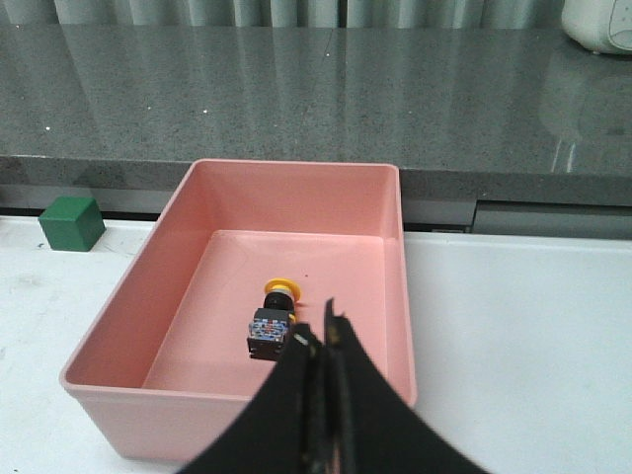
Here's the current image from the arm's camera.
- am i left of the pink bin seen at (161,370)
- No
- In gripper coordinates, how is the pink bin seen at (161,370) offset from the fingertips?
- Left by 14.5 centimeters, down by 21.2 centimeters, forward by 27.6 centimeters
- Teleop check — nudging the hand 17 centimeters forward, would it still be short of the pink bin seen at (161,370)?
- Yes
